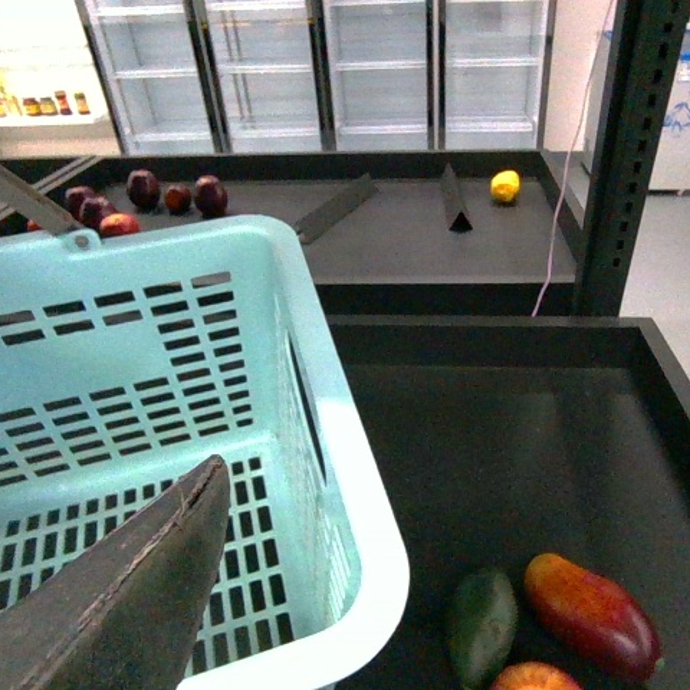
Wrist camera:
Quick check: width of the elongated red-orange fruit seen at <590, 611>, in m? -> I'd estimate 0.062 m.
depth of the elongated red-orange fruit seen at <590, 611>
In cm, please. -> Somewhere near 46.4 cm.
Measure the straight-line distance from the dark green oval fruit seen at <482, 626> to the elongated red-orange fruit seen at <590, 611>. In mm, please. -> 89 mm or so.
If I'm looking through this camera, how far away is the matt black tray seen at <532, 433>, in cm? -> It's roughly 71.7 cm from the lens.
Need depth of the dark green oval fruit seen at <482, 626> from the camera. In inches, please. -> I'd say 18.1 in.
